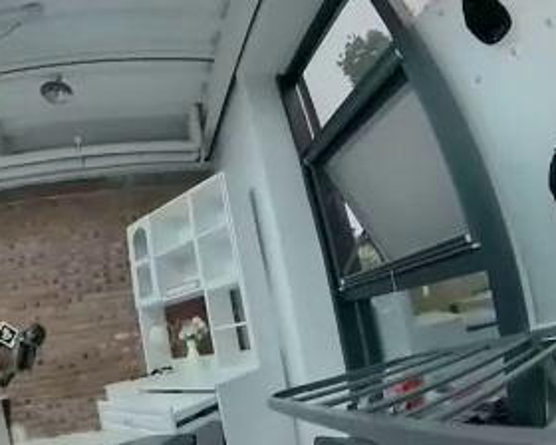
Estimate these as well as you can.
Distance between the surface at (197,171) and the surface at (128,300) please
135 cm
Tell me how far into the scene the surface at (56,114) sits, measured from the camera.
204 cm
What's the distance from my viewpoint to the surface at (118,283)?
216 cm
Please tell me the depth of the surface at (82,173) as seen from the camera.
232 cm
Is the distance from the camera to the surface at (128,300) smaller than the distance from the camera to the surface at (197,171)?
yep
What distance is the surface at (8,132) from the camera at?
196 cm
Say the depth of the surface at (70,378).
175 cm
